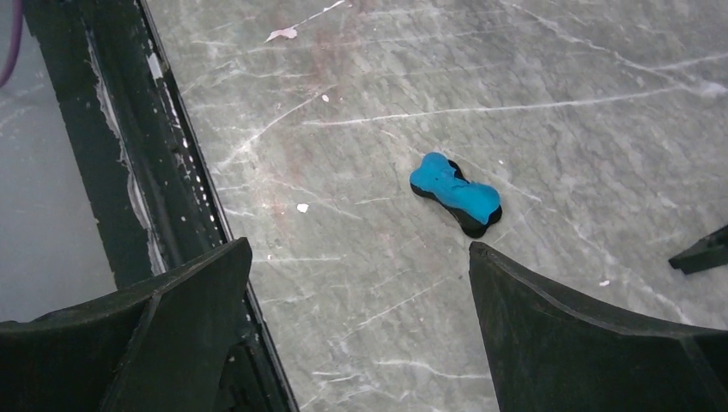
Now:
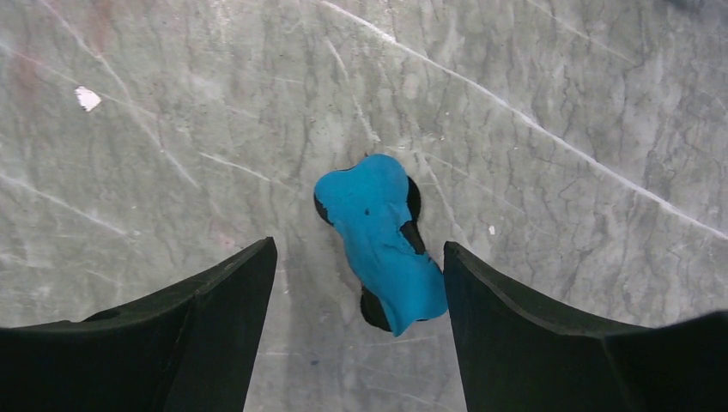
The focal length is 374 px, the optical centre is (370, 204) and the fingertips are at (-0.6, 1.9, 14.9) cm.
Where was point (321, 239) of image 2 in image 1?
[426, 211]
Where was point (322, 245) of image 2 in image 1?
[428, 213]
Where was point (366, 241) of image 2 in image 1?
[443, 190]
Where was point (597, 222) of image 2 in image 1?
[547, 129]
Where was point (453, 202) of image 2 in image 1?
[474, 160]
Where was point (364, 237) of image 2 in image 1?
[442, 189]
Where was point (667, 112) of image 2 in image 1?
[539, 69]
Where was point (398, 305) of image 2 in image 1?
[476, 209]
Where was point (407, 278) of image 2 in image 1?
[472, 196]
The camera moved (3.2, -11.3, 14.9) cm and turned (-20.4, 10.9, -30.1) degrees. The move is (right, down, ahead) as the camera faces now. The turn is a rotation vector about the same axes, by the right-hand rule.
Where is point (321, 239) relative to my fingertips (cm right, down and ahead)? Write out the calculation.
Same point in image 1: (426, 211)
Lens distortion: small
Without the rotation = (426, 211) rotated by (20.4, -10.9, 30.1) degrees = (382, 90)
Parallax in y = 90 − 239 = -149 px
Pixels from centre = 90 − 204 = -114 px
Depth = (focal length × move down − pixels from centre × move ahead) / parallax = (374 × (-11.3) − (-114) × 14.9) / (-149) = (-4226.2 − (-1698.6)) / (-149) = -2527.6 / (-149) = 17.0 cm
Right of the camera = (x − centre x) × depth / focal length = (321 − 370) × 17.0 / 374 = -2.2 cm
Down from the camera = (y − centre y) × depth / focal length = (239 − 204) × 17.0 / 374 = 1.6 cm
From the fingertips = (right, down, depth) − fingertips = (-2.2, 1.6, 17.0) − (-0.6, 1.9, 14.9) = (-1.6, -0.3, 2.1) cm
Between the fingers? no
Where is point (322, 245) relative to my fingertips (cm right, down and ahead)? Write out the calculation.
Same point in image 1: (428, 213)
Lens distortion: small
Without the rotation = (428, 213) rotated by (20.4, -10.9, 30.1) degrees = (383, 93)
Parallax in y = 93 − 245 = -152 px
Pixels from centre = 93 − 204 = -111 px
Depth = (focal length × move down − pixels from centre × move ahead) / parallax = (374 × (-11.3) − (-111) × 14.9) / (-152) = (-4226.2 − (-1653.9)) / (-152) = -2572.3 / (-152) = 16.9 cm
Right of the camera = (x − centre x) × depth / focal length = (322 − 370) × 16.9 / 374 = -2.2 cm
Down from the camera = (y − centre y) × depth / focal length = (245 − 204) × 16.9 / 374 = 1.9 cm
From the fingertips = (right, down, depth) − fingertips = (-2.2, 1.9, 16.9) − (-0.6, 1.9, 14.9) = (-1.6, 0.0, 2.0) cm
Between the fingers? maybe
